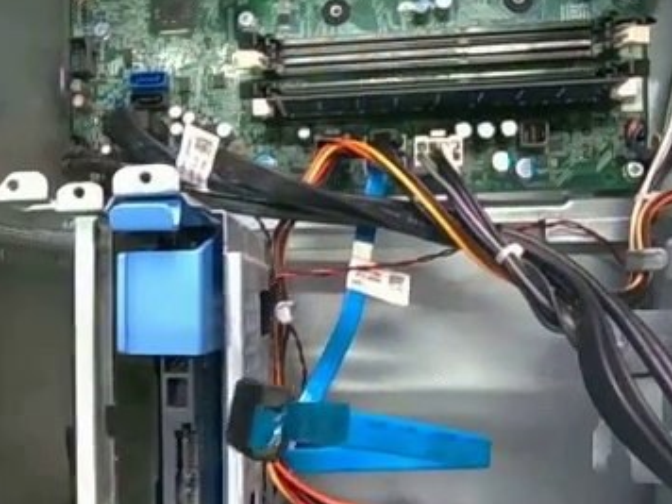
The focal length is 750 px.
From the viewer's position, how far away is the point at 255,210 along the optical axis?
269 millimetres

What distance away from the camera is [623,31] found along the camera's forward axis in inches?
12.20

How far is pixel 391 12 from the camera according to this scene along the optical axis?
1.087ft

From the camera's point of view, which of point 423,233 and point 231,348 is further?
point 423,233

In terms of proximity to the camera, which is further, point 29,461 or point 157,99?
point 157,99

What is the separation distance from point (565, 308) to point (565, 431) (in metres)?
0.098

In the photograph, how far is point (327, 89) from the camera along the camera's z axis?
1.061ft

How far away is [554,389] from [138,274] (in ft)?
0.704

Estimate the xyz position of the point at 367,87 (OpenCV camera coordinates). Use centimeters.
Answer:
(1.2, -6.8, 32.3)

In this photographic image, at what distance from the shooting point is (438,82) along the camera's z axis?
32.0 cm

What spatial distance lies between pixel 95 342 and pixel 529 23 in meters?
0.230

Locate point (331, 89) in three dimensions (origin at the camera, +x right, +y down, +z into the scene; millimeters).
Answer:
(-3, -68, 323)

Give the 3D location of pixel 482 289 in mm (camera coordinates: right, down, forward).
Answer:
(63, 17, 340)

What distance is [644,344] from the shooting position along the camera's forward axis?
239mm

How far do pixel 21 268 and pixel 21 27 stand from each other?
0.093 m

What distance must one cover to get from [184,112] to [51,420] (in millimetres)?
146

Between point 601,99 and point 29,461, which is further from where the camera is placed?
point 601,99

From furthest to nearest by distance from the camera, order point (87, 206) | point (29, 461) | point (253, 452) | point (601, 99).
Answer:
point (601, 99) > point (29, 461) > point (87, 206) > point (253, 452)

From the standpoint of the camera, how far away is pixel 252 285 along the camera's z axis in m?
0.226

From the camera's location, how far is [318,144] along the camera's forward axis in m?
0.306

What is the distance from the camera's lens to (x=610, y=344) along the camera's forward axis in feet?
0.759

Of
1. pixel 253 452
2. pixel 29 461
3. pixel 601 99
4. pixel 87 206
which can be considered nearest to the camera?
pixel 253 452

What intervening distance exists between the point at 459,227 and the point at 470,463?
104 mm
